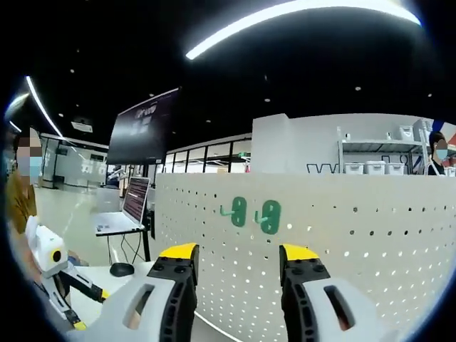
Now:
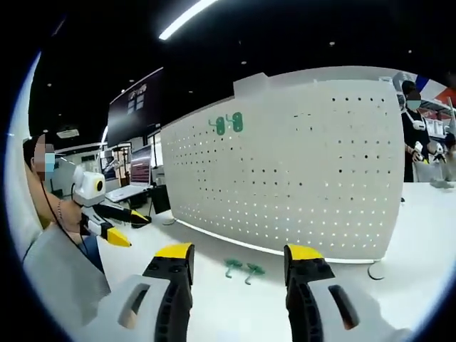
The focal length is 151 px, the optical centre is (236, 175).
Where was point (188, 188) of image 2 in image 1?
hidden
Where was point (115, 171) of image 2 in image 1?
[118, 181]
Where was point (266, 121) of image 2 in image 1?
[322, 231]
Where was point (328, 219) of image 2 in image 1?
out of view
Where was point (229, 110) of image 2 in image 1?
[260, 191]
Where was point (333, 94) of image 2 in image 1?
[423, 199]
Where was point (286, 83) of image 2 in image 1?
[307, 127]
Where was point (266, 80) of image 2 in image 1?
[287, 120]
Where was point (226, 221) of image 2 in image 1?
[223, 319]
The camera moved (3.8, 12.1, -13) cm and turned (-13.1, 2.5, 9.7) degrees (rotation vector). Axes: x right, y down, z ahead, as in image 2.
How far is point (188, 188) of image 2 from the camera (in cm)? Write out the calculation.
Same point in image 1: hidden, so can't triangulate
Depth by eye ≈ 47.2 cm
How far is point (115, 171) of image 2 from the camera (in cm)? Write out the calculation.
Same point in image 1: (118, 181)
Lens distortion: too large to triangulate
Depth by eye ≈ 363.4 cm
